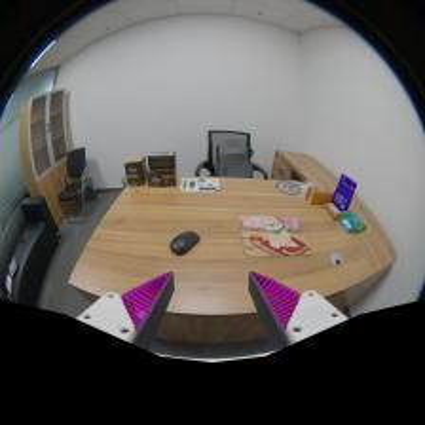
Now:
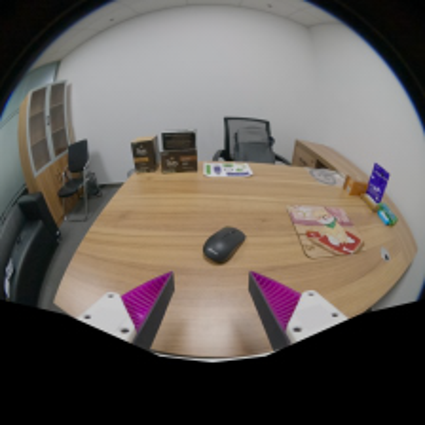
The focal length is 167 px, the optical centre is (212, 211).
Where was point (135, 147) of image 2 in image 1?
[127, 166]
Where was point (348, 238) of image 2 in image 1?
[291, 242]
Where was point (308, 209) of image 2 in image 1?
[258, 218]
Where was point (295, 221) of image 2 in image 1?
[243, 227]
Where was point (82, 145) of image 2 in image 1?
[80, 152]
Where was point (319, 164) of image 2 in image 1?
[294, 174]
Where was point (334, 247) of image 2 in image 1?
[274, 249]
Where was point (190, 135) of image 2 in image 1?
[170, 158]
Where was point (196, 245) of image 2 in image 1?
[166, 243]
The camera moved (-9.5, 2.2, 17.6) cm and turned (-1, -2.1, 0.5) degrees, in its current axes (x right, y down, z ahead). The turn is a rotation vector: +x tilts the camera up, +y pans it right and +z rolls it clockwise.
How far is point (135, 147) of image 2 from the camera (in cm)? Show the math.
Same point in image 1: (127, 166)
Lens distortion: too large to triangulate
Depth by eye ≈ 58.8 cm
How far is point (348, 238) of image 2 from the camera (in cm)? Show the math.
Same point in image 1: (291, 242)
Lens distortion: too large to triangulate
Depth by eye ≈ 36.5 cm
